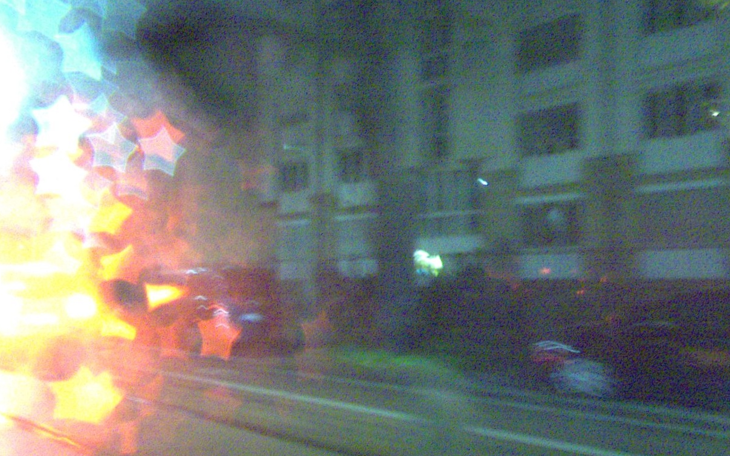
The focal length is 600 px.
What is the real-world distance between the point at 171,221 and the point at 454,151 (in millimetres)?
18559

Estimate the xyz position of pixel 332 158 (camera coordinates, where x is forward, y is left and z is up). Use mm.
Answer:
(25799, 1401, 2842)

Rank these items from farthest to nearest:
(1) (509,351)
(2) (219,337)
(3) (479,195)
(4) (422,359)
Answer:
(3) (479,195)
(2) (219,337)
(1) (509,351)
(4) (422,359)

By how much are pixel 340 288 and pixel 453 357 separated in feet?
36.5

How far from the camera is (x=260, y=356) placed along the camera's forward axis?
1221 cm

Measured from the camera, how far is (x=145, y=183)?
3619 cm

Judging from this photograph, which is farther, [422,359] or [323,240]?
[323,240]

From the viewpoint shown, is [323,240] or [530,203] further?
[323,240]

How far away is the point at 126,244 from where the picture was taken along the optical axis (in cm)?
3612

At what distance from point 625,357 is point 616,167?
39.4 feet

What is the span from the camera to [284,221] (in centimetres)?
2758

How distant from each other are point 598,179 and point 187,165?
23480 millimetres

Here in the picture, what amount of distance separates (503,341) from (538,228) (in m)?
8.07

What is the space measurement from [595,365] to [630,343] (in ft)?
1.69

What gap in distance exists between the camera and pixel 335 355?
1076cm

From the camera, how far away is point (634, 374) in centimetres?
752

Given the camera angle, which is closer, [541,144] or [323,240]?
[541,144]

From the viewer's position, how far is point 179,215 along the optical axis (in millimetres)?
33766

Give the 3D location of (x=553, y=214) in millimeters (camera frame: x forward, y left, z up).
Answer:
(19644, -6016, 418)

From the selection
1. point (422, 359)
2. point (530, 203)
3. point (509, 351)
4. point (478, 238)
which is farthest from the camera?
point (478, 238)

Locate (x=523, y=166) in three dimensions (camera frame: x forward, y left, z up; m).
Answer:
(20.46, -5.22, 1.95)

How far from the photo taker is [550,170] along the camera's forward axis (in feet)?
65.2

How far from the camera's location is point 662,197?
692 inches
